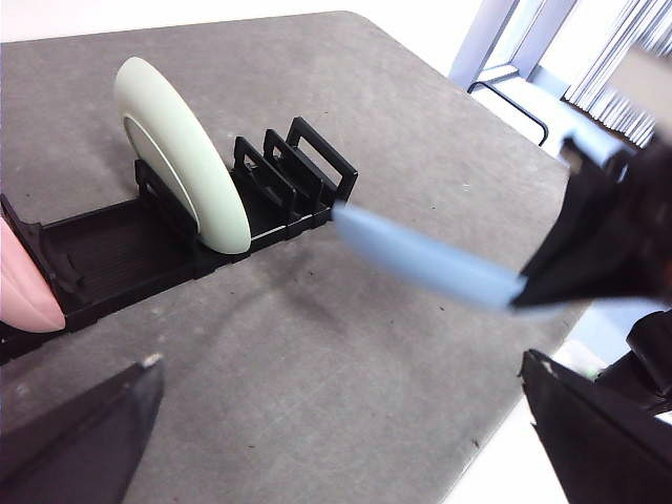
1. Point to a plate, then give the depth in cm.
(420, 261), 36.1 cm
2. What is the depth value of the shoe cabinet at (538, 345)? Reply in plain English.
I don't see the shoe cabinet anywhere in the frame.
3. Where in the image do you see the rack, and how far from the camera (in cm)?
(105, 253), 48.0 cm
